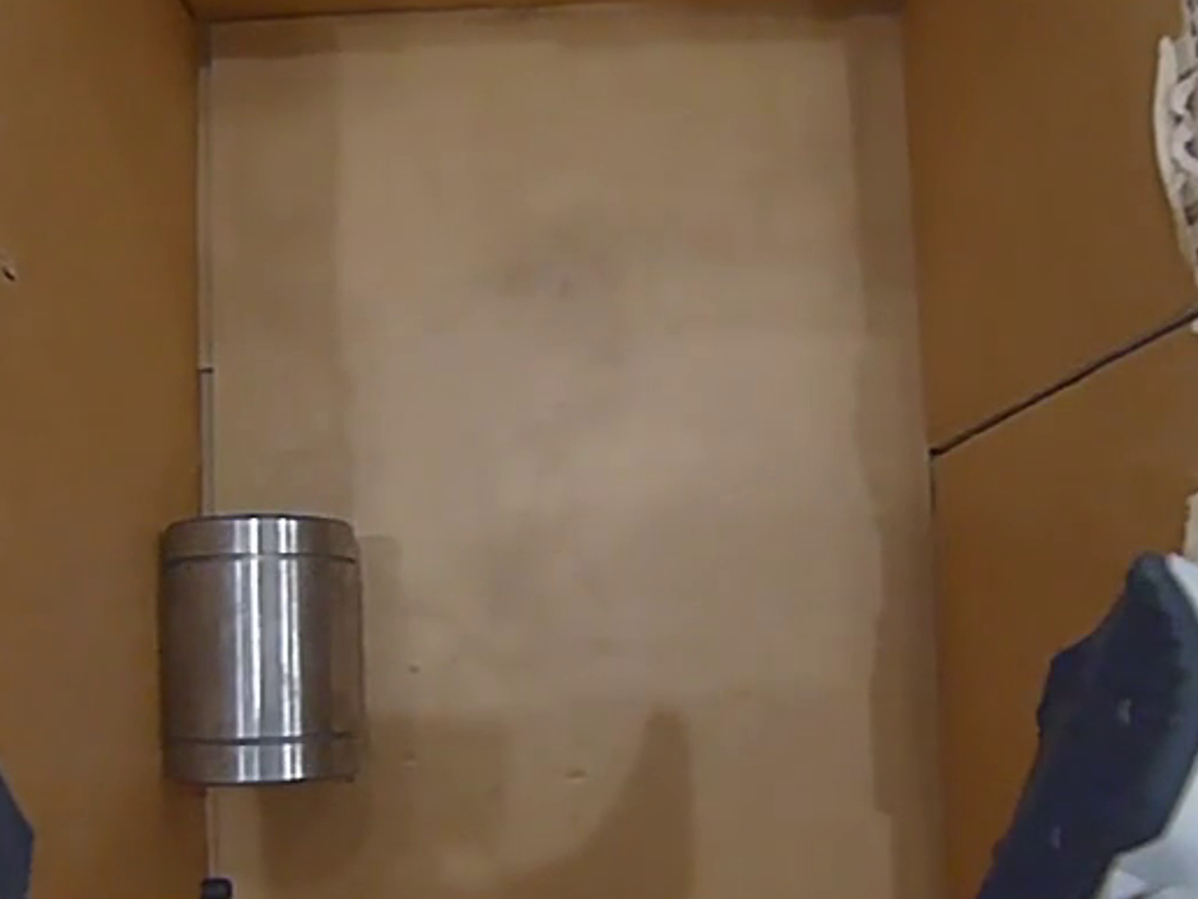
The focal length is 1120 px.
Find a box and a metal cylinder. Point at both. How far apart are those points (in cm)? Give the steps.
Box: at (778, 42), depth ≈ 33.3 cm
Metal cylinder: at (263, 595), depth ≈ 28.7 cm
Difference across the image ≈ 22.1 cm
Depth difference = 33.3 − 28.7 = 4.6 cm
Distance = √(difference across the image² + depth difference²) = √(22.1² + 4.6²) = 22.6 cm
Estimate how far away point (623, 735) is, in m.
0.329
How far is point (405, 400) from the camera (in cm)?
33.6
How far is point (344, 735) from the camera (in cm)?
29.8
